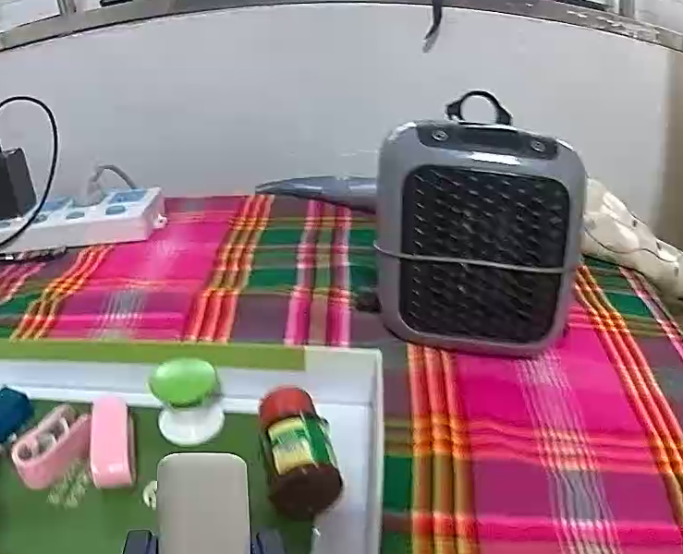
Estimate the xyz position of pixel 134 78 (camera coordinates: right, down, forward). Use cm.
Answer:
(-23.5, -25.5, 64.0)

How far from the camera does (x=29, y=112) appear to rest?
646 millimetres

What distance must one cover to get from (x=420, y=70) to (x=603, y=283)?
338 millimetres

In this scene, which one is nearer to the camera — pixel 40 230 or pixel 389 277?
pixel 389 277

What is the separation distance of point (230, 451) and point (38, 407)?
12.1 centimetres

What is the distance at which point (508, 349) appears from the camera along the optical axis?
32.9 centimetres

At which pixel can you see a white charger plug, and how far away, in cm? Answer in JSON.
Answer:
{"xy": [203, 540], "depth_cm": 10.2}

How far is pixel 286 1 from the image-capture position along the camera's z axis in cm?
61.0

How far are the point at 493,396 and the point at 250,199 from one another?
0.344 meters

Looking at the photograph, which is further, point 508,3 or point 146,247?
point 508,3

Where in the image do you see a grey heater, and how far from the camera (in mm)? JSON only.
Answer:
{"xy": [479, 249], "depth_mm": 305}

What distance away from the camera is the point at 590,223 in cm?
45.9

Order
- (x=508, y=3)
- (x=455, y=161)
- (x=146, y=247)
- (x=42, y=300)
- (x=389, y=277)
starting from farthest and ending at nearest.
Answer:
(x=508, y=3), (x=146, y=247), (x=42, y=300), (x=389, y=277), (x=455, y=161)

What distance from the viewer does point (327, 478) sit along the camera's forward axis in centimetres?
21.9

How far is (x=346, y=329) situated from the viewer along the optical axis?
358 mm

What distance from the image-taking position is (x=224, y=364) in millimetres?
286

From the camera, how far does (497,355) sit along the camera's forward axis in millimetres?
341

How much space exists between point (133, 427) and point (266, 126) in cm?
48.8

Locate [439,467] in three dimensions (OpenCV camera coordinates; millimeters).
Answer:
(49, 87, 258)
